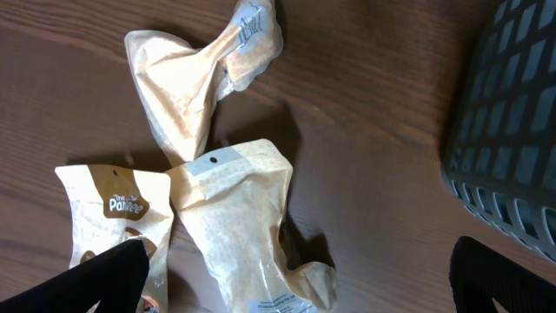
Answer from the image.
Give me the depth of pixel (430,53). Reply in plain English.
Answer: I'd say 30.3 centimetres.
How far is pixel (86,212) from where the picture was taken? Reply in plain English.
Answer: The camera is 32.8 centimetres from pixel (86,212).
How distant is pixel (46,271) from pixel (537,236)? Reply in plain English.
Answer: I'd say 47.5 centimetres.
From the camera's point of view, how much farther is pixel (122,173) than pixel (537,236)? Reply in plain English.
Answer: Estimated 13.9 centimetres.
